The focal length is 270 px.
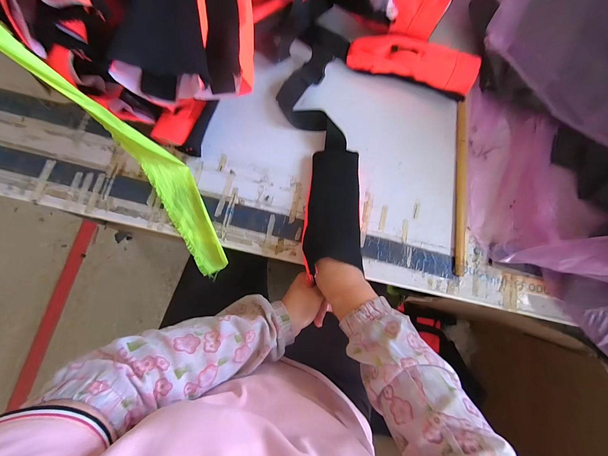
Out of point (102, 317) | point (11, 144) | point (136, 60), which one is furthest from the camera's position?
point (102, 317)

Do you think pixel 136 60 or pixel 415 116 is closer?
pixel 136 60

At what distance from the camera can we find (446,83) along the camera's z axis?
1.589 feet

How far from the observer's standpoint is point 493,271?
1.518 feet

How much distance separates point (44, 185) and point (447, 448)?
62.9 cm

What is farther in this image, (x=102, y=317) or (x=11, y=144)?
(x=102, y=317)

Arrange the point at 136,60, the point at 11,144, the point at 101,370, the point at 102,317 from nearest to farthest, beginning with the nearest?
the point at 101,370 < the point at 136,60 < the point at 11,144 < the point at 102,317

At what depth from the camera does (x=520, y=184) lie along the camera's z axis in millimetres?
474

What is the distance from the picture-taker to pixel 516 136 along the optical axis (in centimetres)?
49.9

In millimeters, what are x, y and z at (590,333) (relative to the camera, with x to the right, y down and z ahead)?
(449, 166, 425)

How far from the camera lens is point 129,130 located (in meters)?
0.356

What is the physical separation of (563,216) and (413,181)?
0.302 m

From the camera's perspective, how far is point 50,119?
453mm

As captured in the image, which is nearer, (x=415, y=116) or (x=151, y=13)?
(x=151, y=13)

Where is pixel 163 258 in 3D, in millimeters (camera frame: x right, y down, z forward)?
(-582, 126, 1124)

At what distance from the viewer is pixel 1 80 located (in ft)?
1.540

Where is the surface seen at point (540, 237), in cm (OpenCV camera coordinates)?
(37.7, 1.5, 43.3)

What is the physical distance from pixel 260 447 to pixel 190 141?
1.306 ft

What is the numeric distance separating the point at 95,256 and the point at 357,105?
1185 millimetres

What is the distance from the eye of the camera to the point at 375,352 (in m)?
0.304

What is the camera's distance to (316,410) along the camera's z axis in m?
0.305

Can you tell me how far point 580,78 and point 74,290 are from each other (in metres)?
1.578

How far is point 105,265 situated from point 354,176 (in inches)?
44.67
